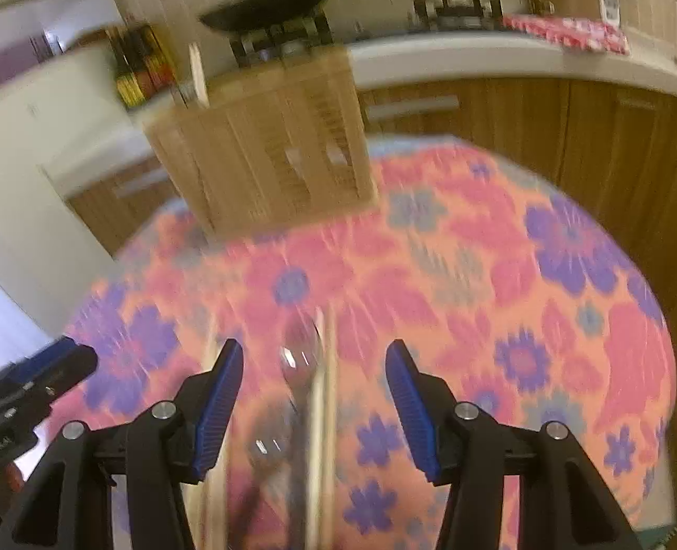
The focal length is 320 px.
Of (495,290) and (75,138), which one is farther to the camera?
(75,138)

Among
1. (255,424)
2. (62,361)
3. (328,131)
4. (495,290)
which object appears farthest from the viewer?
(328,131)

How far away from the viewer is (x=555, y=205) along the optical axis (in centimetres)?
25.8

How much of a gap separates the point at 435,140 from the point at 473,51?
0.533 ft

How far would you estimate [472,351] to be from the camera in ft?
0.64

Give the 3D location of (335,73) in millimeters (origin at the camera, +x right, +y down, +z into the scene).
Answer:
(0, -147, 203)

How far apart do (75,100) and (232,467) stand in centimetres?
84.5

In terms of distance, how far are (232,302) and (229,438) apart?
0.387 feet

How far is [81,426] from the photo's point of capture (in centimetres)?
5.7

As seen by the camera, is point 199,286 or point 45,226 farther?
point 45,226

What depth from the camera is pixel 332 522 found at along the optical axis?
143mm

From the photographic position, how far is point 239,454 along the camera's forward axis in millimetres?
178

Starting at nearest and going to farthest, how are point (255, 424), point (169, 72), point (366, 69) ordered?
point (255, 424)
point (366, 69)
point (169, 72)

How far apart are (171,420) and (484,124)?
1.796 feet

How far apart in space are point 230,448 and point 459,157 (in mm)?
359

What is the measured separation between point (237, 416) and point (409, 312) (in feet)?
0.46

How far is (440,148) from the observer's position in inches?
13.88

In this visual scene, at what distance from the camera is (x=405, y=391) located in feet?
0.31

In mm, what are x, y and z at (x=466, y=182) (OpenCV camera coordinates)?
(132, -94, 304)

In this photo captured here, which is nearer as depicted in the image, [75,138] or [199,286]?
[199,286]

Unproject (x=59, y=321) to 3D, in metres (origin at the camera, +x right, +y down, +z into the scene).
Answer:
(-0.549, 0.096, 0.454)

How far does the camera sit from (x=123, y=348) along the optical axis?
254 mm

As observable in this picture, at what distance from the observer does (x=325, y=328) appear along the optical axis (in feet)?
0.76
